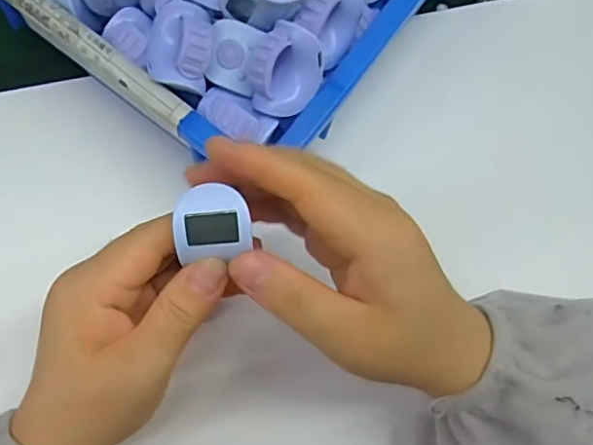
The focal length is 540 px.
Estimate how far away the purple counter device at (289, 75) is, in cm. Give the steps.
Edge pixels: (284, 20), (284, 118)
True span ≈ 4.7 cm
Apparent span = 118 − 20 = 98 px
Depth = focal length × true span ÷ apparent span = 540 × 4.7 ÷ 98 = 25.9 cm
